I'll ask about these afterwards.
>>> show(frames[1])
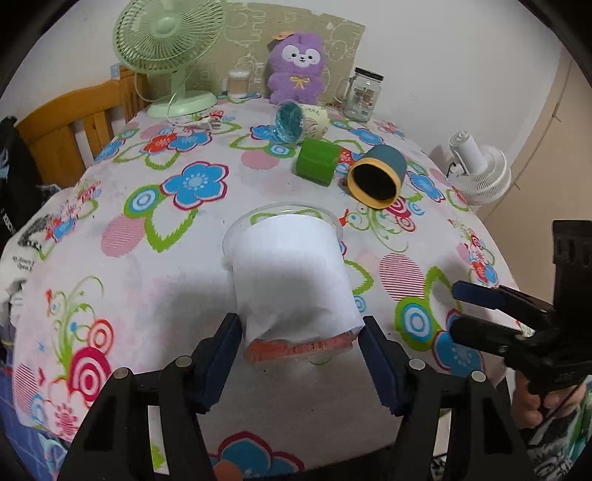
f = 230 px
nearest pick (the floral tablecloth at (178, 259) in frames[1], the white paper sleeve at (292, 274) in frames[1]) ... the white paper sleeve
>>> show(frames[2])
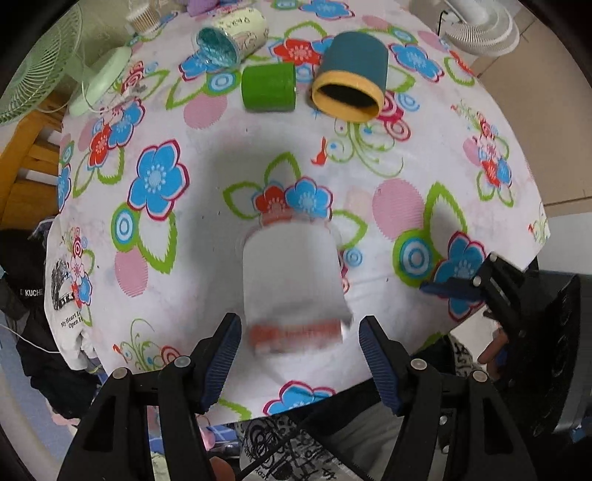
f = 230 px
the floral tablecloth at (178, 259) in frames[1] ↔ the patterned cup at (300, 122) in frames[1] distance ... 25.8 cm
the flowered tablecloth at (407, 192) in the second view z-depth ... 19.7 cm
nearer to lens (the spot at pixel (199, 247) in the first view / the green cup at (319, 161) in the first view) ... the spot at pixel (199, 247) in the first view
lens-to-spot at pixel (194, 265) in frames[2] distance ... 20.4 cm
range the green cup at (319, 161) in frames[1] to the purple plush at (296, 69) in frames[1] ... 35.5 cm
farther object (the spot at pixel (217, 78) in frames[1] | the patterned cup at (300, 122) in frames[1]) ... the spot at pixel (217, 78) in frames[1]
